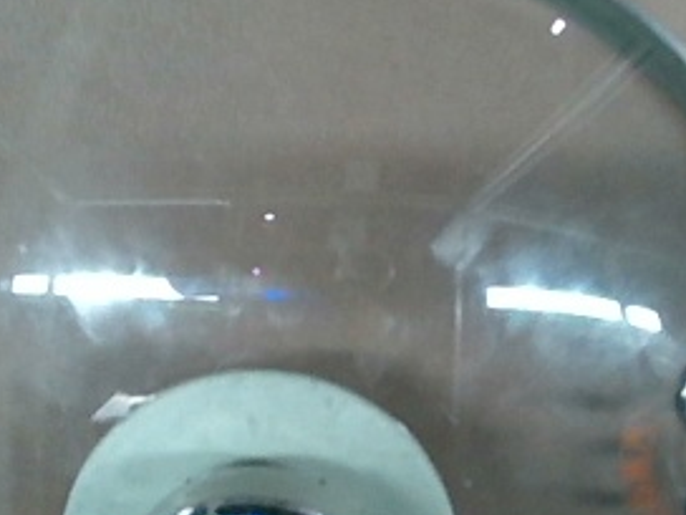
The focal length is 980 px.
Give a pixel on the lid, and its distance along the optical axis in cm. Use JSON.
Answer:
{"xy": [261, 165], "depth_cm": 19.4}

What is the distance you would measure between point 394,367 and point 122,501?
0.065 m

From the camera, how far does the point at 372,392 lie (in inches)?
7.96

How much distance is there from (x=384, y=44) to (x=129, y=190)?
58mm

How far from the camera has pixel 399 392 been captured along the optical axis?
0.664 feet

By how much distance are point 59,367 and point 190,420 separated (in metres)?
0.050

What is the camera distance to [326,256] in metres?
0.198

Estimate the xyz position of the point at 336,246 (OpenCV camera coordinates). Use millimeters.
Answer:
(-1, -2, 197)

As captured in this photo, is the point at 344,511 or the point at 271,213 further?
the point at 271,213

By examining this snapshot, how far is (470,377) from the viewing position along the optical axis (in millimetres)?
202

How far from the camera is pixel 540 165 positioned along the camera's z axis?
196 mm

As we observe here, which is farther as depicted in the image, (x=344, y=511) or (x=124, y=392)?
(x=124, y=392)

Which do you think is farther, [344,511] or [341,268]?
[341,268]

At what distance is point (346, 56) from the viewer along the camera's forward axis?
7.55 inches

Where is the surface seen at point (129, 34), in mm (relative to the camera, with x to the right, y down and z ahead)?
(-42, -43, 190)

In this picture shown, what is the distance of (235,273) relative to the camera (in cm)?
19.8

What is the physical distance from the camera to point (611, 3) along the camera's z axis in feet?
0.626

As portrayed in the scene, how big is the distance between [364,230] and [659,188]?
0.060 metres
